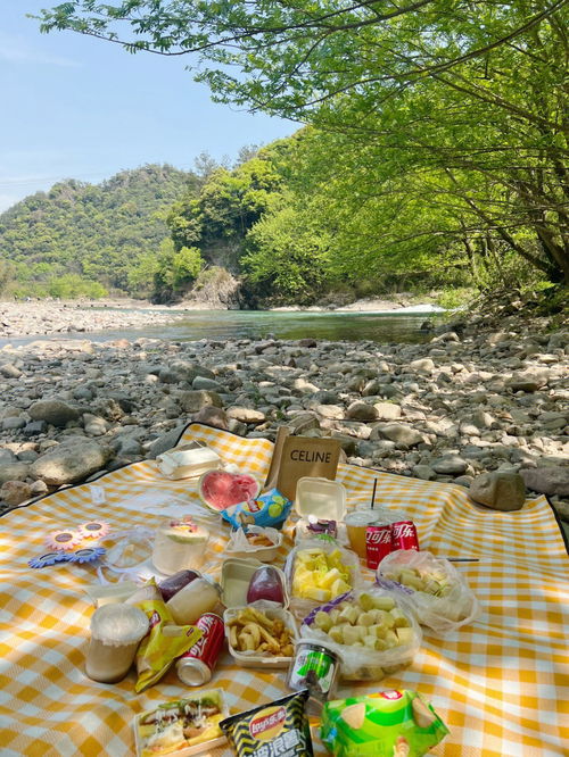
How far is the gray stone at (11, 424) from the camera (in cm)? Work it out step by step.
Opposite edges: (0, 423), (26, 422)
Actual size ≈ 23.1 cm
Size in pixels = sqrt((26 - 0)^2 + (423 - 422)^2) = 26 px
Focal length ≈ 520 px
Depth = focal length * actual size / size in pixels = 520 * 23.1 / 26 = 462.0 cm
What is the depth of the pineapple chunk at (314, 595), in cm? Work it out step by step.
Opposite edges: (301, 593), (332, 598)
Actual size ≈ 10.2 cm
Size in pixels = sqrt((332 - 301)^2 + (598 - 593)^2) = 31 px
Depth = focal length * actual size / size in pixels = 520 * 10.2 / 31 = 171.1 cm
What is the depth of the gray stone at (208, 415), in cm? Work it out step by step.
Opposite edges: (195, 415), (228, 424)
Actual size ≈ 25.7 cm
Size in pixels = sqrt((228 - 195)^2 + (424 - 415)^2) = 34 px
Depth = focal length * actual size / size in pixels = 520 * 25.7 / 34 = 393.1 cm
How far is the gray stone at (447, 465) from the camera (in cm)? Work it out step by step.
Opposite edges: (431, 465), (468, 467)
Actual size ≈ 23.7 cm
Size in pixels = sqrt((468 - 431)^2 + (467 - 465)^2) = 37 px
Depth = focal length * actual size / size in pixels = 520 * 23.7 / 37 = 333.1 cm
